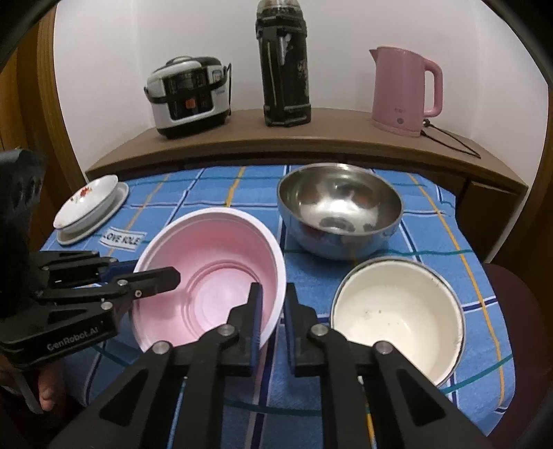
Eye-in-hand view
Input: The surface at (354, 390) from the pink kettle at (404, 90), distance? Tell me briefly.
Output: roughly 563 mm
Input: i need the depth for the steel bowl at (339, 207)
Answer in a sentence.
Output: That's 238 mm.
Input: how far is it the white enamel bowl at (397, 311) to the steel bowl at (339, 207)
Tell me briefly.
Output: Around 134 mm.
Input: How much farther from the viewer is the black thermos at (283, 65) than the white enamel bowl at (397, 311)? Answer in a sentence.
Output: That's about 180 mm.
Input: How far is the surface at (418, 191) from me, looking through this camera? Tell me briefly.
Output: Looks like 292 mm.
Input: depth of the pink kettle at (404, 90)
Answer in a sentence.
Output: It's roughly 331 mm from the lens.
